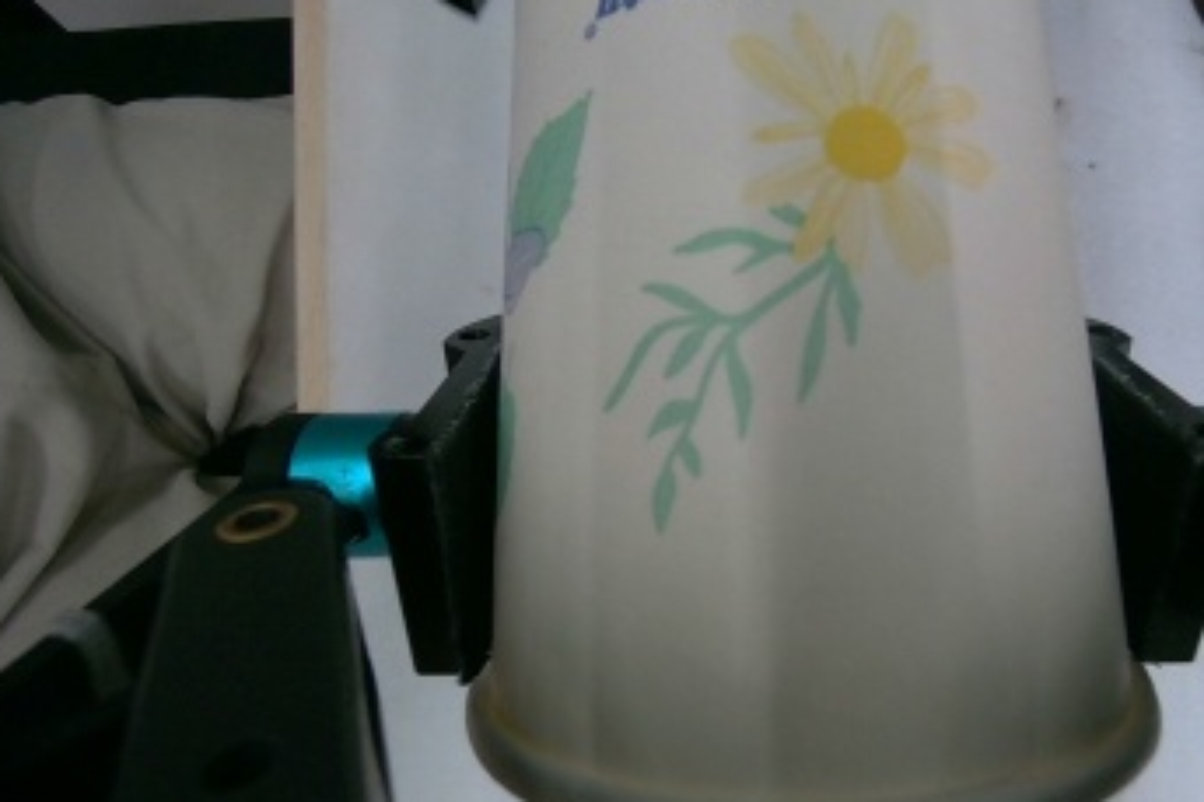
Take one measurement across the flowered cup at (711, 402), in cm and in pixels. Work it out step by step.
True span ≈ 4.8 cm
Endpoints: (505, 402), (1093, 402)
Apparent span = 1093 − 505 = 588 px
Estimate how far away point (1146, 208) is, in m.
0.21
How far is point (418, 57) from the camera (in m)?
0.22
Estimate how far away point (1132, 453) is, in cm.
7.4
